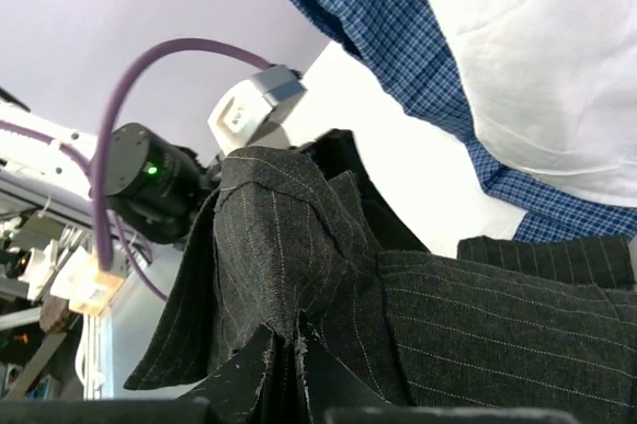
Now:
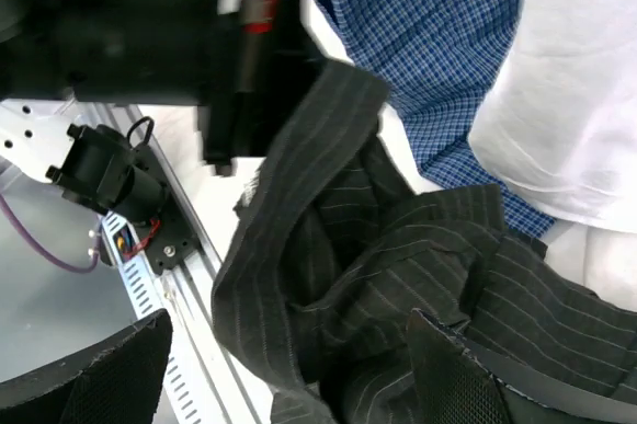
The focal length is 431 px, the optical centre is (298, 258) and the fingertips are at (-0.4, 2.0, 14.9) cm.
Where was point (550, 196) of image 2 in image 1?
[585, 180]
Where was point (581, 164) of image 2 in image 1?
[604, 137]
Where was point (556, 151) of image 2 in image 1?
[545, 126]
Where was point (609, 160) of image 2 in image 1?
out of view
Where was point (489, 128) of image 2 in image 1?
[477, 119]
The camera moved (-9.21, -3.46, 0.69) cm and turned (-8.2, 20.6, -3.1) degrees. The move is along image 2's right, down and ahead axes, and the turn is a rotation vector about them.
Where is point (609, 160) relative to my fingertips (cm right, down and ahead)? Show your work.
Same point in image 1: out of view, so can't triangulate
Depth by eye: about 28.5 cm
Right of the camera: about 20.9 cm
Down from the camera: about -6.6 cm
From the fingertips = (right, down, depth) - fingertips = (20.9, -6.6, 28.5) - (-0.4, 2.0, 14.9) = (21.3, -8.6, 13.6) cm
Would closing now pinch that exact spot? no
